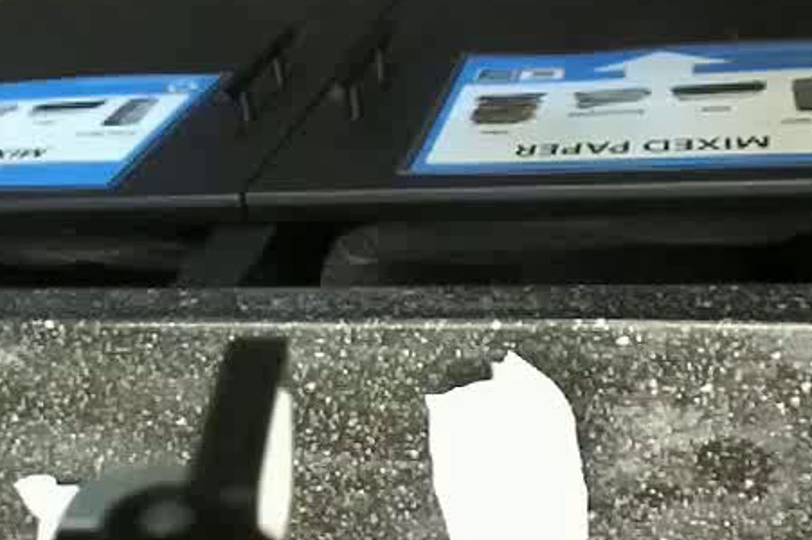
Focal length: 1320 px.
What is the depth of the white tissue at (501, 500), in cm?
61.2
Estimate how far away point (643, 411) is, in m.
0.581
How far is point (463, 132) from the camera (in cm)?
84.1
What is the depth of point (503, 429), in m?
0.579
